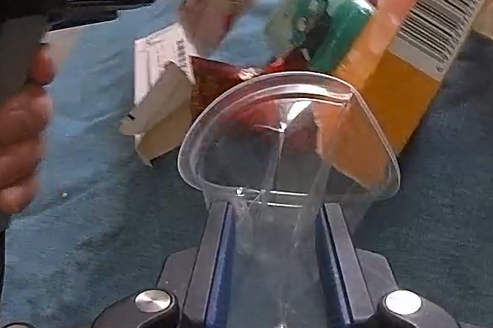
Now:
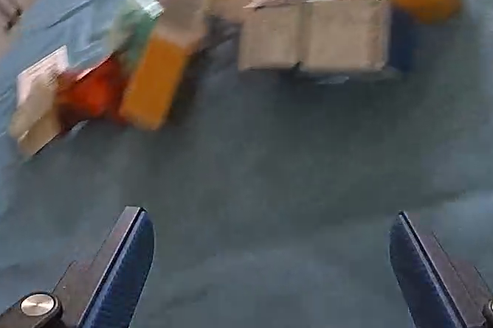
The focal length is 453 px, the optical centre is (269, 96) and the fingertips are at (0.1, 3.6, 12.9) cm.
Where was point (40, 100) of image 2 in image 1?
[173, 91]
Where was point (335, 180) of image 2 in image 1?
out of view
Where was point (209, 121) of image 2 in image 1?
[436, 188]
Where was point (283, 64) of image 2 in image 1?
out of view
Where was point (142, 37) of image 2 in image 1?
[344, 36]
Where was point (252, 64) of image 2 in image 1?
out of view
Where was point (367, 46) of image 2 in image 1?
out of view
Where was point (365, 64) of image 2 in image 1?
out of view
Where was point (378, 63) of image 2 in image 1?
out of view
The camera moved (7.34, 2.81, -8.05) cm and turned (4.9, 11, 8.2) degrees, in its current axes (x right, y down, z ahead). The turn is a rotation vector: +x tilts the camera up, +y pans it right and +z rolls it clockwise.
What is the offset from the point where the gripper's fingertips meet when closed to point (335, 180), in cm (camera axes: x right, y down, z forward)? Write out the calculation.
Same point in image 1: out of view, so can't triangulate
Depth ≈ 19.5 cm
Right of the camera = (x - centre x) * depth / focal length = (335 - 269) * 19.5 / 453 = 2.8 cm
Down from the camera = (y - centre y) * depth / focal length = (180 - 96) * 19.5 / 453 = 3.6 cm
Offset = (right, down, depth) - fingertips = (2.8, 3.6, 19.5) - (0.1, 3.6, 12.9) = (2.7, 0.0, 6.6) cm
Between the fingers? no
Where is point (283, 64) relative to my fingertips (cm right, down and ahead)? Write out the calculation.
Same point in image 1: out of view, so can't triangulate
Depth ≈ 20.9 cm
Right of the camera = (x - centre x) * depth / focal length = (283 - 269) * 20.9 / 453 = 0.6 cm
Down from the camera = (y - centre y) * depth / focal length = (64 - 96) * 20.9 / 453 = -1.5 cm
Offset = (right, down, depth) - fingertips = (0.6, -1.5, 20.9) - (0.1, 3.6, 12.9) = (0.5, -5.1, 8.0) cm
Between the fingers? no
